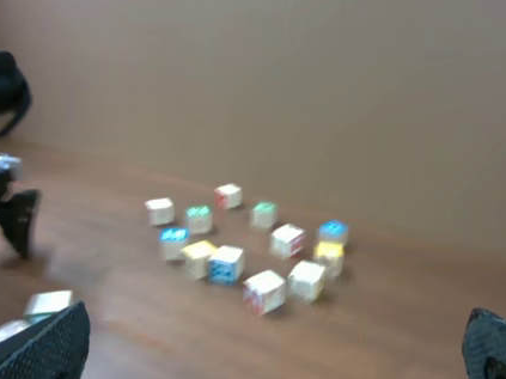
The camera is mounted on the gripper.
Operator: From the camera's view, to reach the blue-edged cube at (174, 238), which way must the cream cube at (287, 237) travel horizontally?
Robot: left
Operator: Answer right or left: where is the blue-edged cube at (174, 238) relative to the numeral cube at (263, 286) in the photo?
Robot: left
Operator: If the gripper fingers can only open to 3 centimeters, is the numeral cube at (263, 286) too wide to fit between them? Return a boolean.
Robot: true
Operator: Is the cream cube at (287, 237) more than 6 centimeters wide? Return a boolean.
Robot: false
